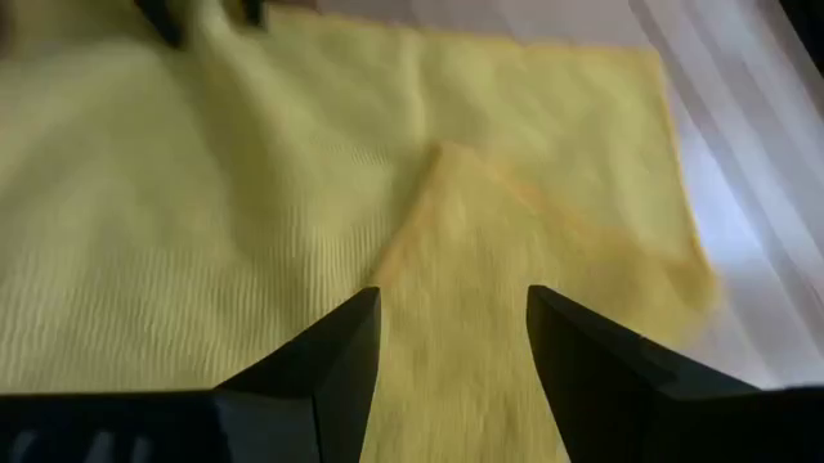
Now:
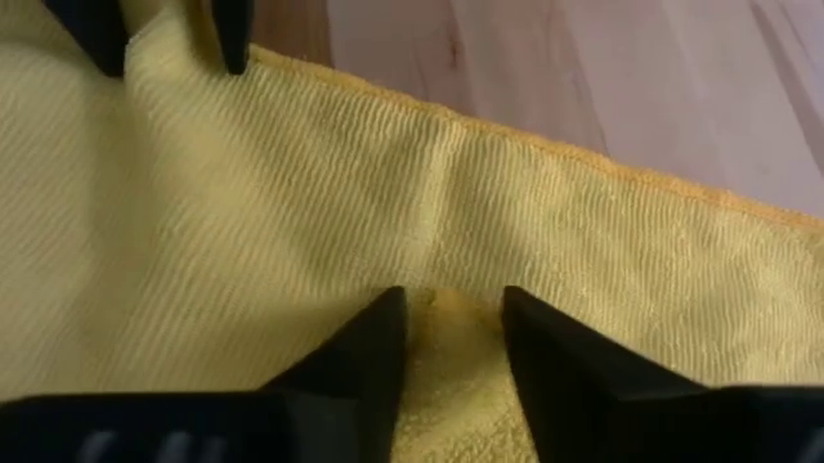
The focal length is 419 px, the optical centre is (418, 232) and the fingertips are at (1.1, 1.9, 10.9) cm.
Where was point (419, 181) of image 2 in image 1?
[406, 81]
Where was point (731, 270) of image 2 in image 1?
[599, 96]
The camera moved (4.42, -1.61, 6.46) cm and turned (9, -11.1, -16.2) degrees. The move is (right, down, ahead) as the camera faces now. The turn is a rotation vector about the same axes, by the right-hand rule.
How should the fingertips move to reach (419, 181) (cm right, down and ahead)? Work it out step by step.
In image 1: (406, 81)
Lens distortion: small
Corrected for the turn = (406, 81) rotated by (-9, 11.1, 16.2) degrees = (519, 163)
Disparity in x = 519 - 419 = 100 px
Pixels from centre = 519 - 418 = 101 px
Depth = (focal length * move right - pixels from centre * move ahead) / disparity = (419 * 4.42 - 101 * 6.46) / 100 = (1851.98 - 652.46) / 100 = 1199.52 / 100 = 12.0 cm
Right of the camera = (x - centre x) * depth / focal length = (419 - 418) * 12.0 / 419 = 0.0 cm
Down from the camera = (y - centre y) * depth / focal length = (181 - 232) * 12.0 / 419 = -1.5 cm
From the fingertips = (right, down, depth) - fingertips = (0.0, -1.5, 12.0) - (1.1, 1.9, 10.9) = (-1.1, -3.4, 1.1) cm
Is that point where the fingertips would close? no
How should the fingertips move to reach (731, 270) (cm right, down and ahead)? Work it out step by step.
In image 1: (599, 96)
Lens distortion: small
Corrected for the turn = (599, 96) rotated by (-9, 11.1, 16.2) degrees = (723, 225)
Disparity in y = 225 - 270 = -45 px
Pixels from centre = 225 - 232 = -7 px
Depth = (focal length * move down - pixels from centre * move ahead) / disparity = (419 * (-1.61) - (-7) * 6.46) / (-45) = (-674.59 - (-45.22)) / (-45) = -629.37 / (-45) = 14.0 cm
Right of the camera = (x - centre x) * depth / focal length = (731 - 418) * 14.0 / 419 = 10.5 cm
Down from the camera = (y - centre y) * depth / focal length = (270 - 232) * 14.0 / 419 = 1.3 cm
From the fingertips = (right, down, depth) - fingertips = (10.5, 1.3, 14.0) - (1.1, 1.9, 10.9) = (9.4, -0.6, 3.1) cm
Is that point where the fingertips would close? no
